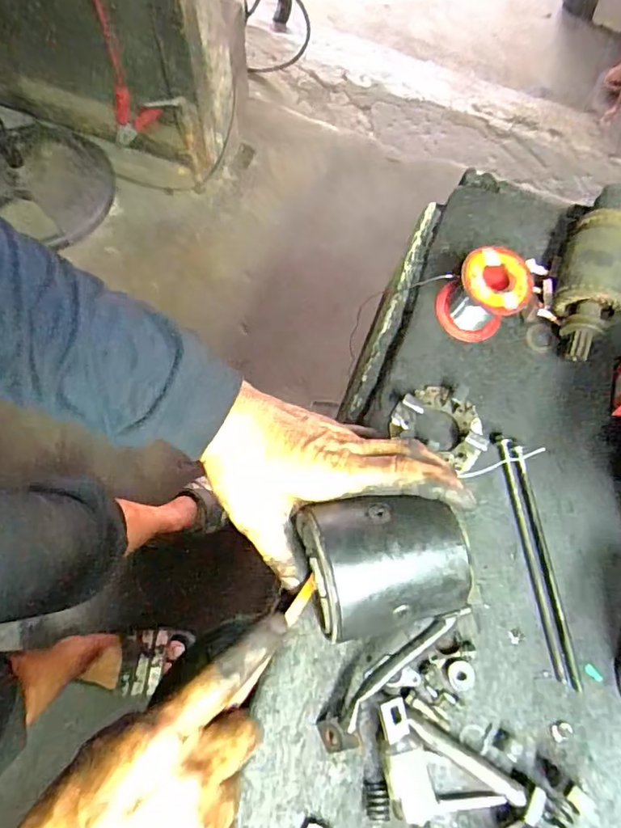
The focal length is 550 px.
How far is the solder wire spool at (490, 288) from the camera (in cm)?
42.2
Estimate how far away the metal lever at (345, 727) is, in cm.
33.4
